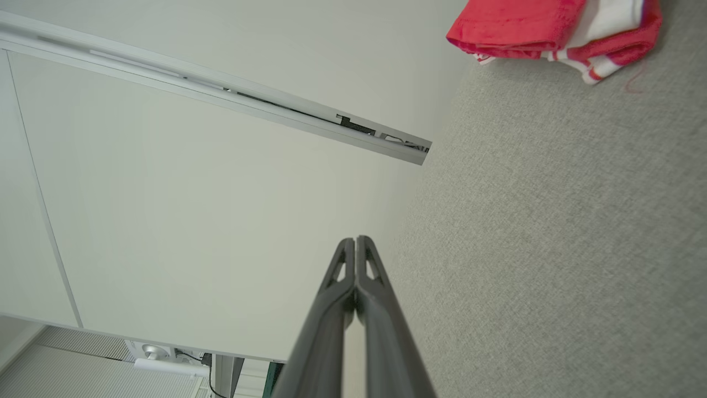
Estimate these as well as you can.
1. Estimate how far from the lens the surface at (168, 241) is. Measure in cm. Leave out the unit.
80.9
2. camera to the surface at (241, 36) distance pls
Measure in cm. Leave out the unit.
56.6
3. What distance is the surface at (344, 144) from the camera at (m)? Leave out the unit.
0.670
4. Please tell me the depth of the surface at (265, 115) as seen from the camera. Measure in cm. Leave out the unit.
63.5
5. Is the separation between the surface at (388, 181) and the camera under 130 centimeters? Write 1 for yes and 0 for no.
1
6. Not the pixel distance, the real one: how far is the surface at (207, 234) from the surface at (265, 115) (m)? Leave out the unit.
0.404
